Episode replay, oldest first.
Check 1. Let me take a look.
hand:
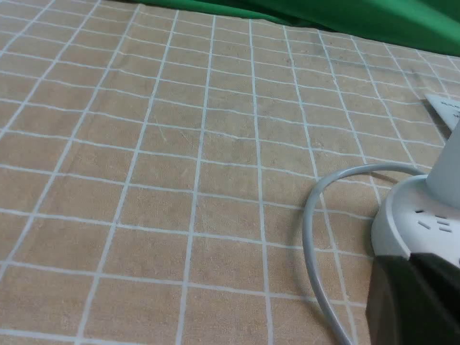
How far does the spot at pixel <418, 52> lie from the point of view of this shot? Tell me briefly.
It's roughly 25 in from the lens.
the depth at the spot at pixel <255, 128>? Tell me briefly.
About 16 in from the camera.
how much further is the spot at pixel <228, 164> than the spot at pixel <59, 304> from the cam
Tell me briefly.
Looks like 5 in.
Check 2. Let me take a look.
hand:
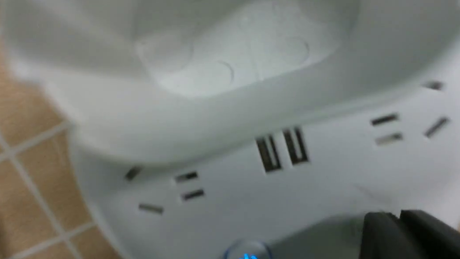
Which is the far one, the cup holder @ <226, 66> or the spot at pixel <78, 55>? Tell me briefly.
That would be the cup holder @ <226, 66>.
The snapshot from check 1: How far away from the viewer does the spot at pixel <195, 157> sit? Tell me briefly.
The camera is 14 in from the spot at pixel <195, 157>.
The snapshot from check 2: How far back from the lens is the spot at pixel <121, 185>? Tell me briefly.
Approximately 5 in.
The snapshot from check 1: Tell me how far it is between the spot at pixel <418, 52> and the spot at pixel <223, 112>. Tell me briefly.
Best guess: 15 in.
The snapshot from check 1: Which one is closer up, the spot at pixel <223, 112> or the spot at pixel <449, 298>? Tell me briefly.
The spot at pixel <449, 298> is nearer the lens.
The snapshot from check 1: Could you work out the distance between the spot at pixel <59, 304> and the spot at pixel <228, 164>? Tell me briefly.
I'd say 7 in.
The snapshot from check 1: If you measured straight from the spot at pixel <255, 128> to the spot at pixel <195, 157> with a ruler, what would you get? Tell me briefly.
Roughly 3 in in a straight line.
